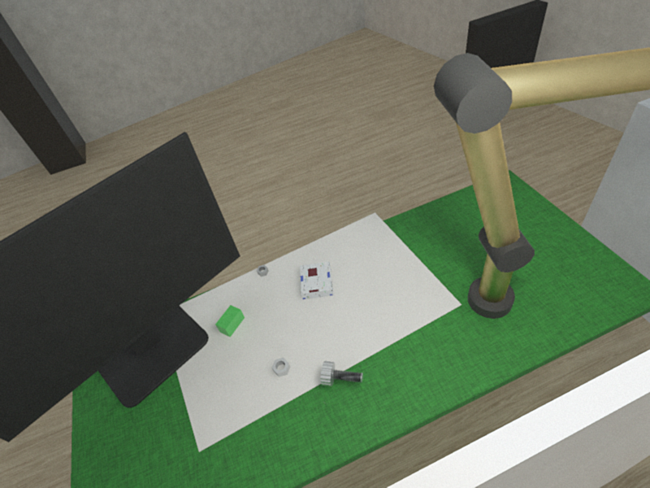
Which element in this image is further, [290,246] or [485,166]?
[290,246]

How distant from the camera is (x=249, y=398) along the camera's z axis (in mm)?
848

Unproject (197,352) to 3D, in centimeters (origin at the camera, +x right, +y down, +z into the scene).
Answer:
(-28.7, 24.3, 93.2)

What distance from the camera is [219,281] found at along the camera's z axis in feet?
6.945

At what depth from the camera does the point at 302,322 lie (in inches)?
37.48

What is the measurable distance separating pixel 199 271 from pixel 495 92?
2.294ft

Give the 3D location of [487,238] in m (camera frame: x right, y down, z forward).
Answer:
(0.306, -0.010, 0.783)

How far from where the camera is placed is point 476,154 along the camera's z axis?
1.930 ft

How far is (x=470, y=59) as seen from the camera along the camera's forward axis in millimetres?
527

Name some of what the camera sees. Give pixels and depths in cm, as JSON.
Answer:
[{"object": "bolt", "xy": [337, 374], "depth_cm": 82.5}, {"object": "nut", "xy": [279, 363], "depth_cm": 88.2}, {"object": "box", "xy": [316, 281], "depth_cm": 99.5}, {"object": "monitor", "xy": [109, 285], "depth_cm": 78.3}]

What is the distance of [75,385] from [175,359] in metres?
0.193

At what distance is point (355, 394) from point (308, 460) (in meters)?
0.150

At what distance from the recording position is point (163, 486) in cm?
75.8

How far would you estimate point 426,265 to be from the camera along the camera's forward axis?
101.5 centimetres

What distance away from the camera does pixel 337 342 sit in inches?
35.71

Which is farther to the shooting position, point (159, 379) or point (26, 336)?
point (159, 379)

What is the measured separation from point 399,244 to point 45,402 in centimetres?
83.3

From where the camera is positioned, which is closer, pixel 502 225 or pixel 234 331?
pixel 502 225
